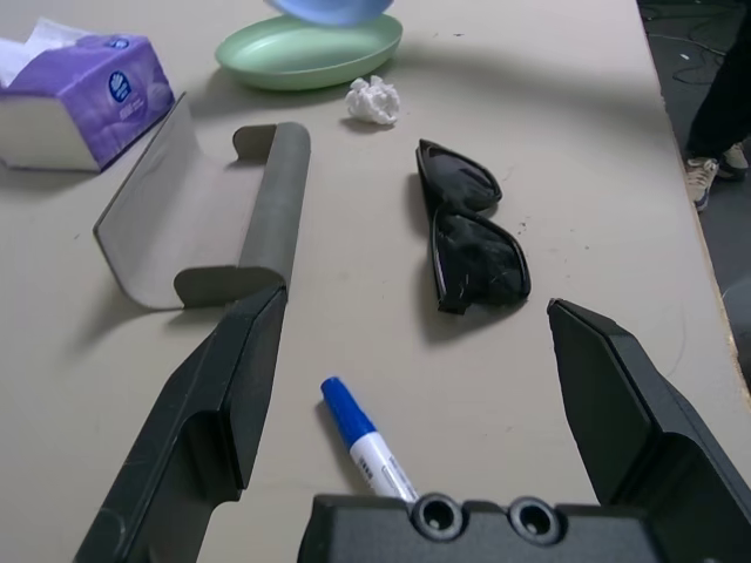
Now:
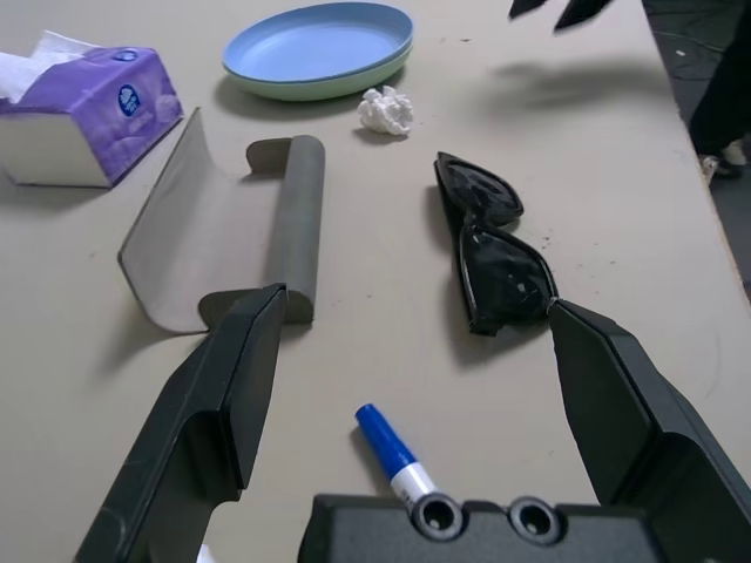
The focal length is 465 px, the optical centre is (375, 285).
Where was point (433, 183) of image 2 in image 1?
[414, 170]
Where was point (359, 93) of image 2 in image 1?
[347, 83]
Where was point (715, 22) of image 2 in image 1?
[720, 26]
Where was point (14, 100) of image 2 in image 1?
[6, 83]
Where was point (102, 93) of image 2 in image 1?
[92, 78]
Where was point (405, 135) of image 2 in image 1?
[391, 124]
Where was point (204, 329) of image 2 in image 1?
[181, 305]
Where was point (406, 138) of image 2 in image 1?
[392, 128]
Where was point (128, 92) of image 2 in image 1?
[119, 78]
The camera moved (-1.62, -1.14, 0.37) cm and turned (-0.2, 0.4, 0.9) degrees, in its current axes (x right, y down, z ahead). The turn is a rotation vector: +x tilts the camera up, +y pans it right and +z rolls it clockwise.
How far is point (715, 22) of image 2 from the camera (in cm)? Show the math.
Match in image 1: (720, 26)
Lens distortion: small
Corrected for the turn = (720, 26) rotated by (0.2, -0.4, -0.9) degrees = (712, 20)
Disparity in x = 712 - 715 = -3 px, too small to triangulate
Depth ≈ 241.0 cm
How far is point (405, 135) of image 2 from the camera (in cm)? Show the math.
Match in image 1: (391, 124)
Lens distortion: small
Corrected for the turn = (391, 124) rotated by (0.2, -0.4, -0.9) degrees = (385, 122)
Disparity in x = 385 - 405 = -20 px
Pixels from centre = 385 - 375 = 10 px
Depth = (focal length * move right - pixels from centre * move ahead) / disparity = (465 * (-1.62) - 10 * 0.37) / (-20) = (-753.3 - 3.7) / (-20) = -757 / (-20) = 37.9 cm
